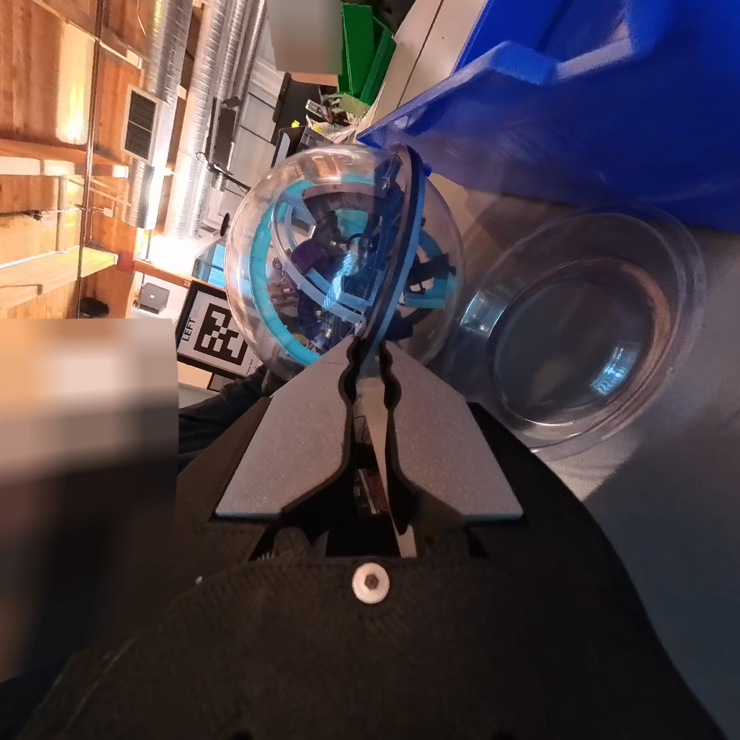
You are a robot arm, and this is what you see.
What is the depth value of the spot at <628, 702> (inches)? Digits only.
1.5
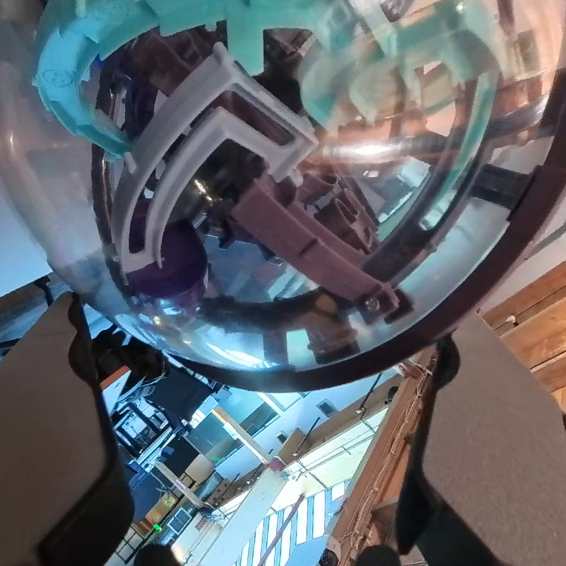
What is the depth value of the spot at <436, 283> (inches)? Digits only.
3.9
